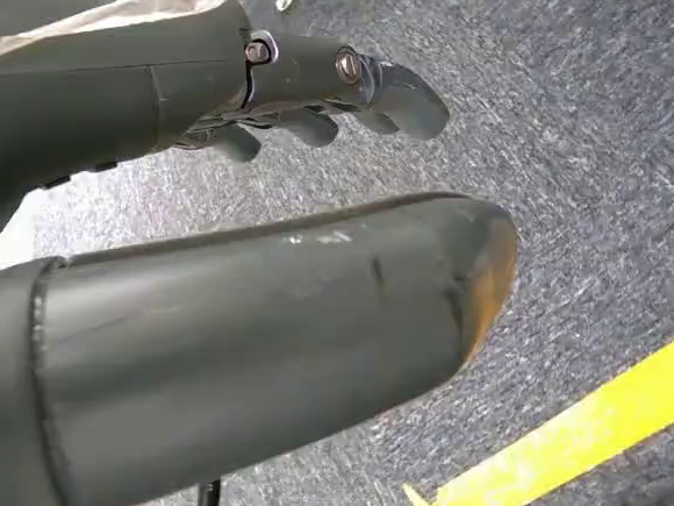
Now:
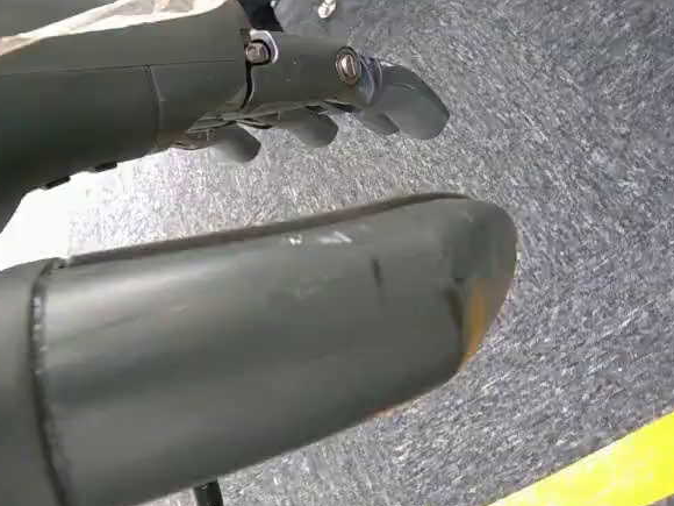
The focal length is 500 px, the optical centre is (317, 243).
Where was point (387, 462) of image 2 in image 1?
[365, 441]
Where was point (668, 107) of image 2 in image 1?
[611, 86]
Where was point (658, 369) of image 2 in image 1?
[612, 332]
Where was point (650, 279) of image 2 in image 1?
[601, 249]
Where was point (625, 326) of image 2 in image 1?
[581, 294]
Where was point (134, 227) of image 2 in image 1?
[101, 228]
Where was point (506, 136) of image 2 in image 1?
[462, 120]
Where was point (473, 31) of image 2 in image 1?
[427, 19]
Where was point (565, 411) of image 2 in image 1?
[529, 378]
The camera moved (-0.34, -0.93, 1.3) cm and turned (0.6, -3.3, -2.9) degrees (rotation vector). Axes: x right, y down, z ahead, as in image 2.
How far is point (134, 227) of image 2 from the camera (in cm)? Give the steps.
In image 1: (101, 228)
Lens distortion: small
With the camera's turn undone = (101, 228) rotated by (-0.6, 3.3, 2.9) degrees = (135, 224)
Parallax in y = 224 - 227 = -3 px, too small to triangulate
Depth ~ 146.7 cm
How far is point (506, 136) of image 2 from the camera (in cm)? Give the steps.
In image 1: (462, 120)
Lens distortion: small
With the camera's turn undone = (462, 120) rotated by (-0.6, 3.3, 2.9) degrees = (499, 132)
Parallax in x = 499 - 506 = -7 px, too small to triangulate
Depth ~ 68.5 cm
